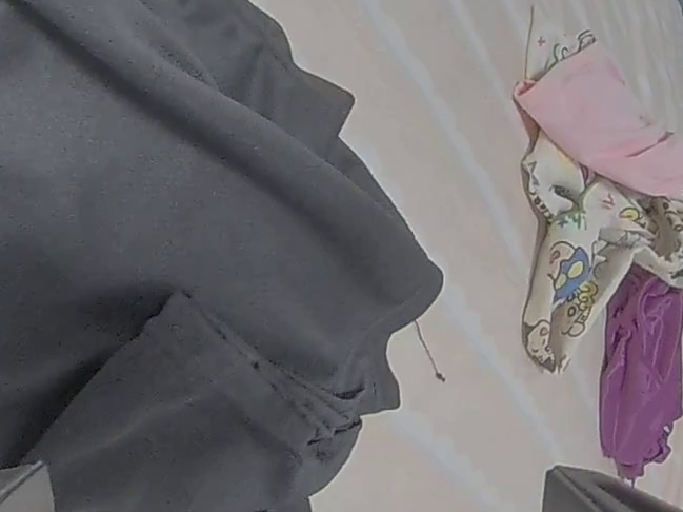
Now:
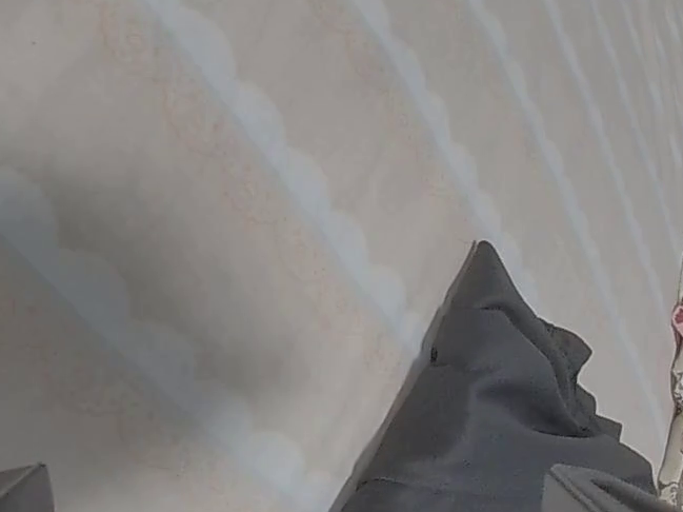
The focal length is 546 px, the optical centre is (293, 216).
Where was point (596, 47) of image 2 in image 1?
out of view
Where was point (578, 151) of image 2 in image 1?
out of view
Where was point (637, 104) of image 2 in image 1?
out of view
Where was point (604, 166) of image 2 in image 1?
out of view
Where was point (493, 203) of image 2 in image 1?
out of view
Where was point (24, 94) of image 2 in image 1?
out of view
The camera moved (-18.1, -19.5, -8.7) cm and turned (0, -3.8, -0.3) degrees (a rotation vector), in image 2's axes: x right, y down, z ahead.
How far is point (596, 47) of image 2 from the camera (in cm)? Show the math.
In image 1: out of view, so can't triangulate
Depth by eye ≈ 36.6 cm
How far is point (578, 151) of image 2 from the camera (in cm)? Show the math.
In image 1: out of view, so can't triangulate
Depth by eye ≈ 33.3 cm
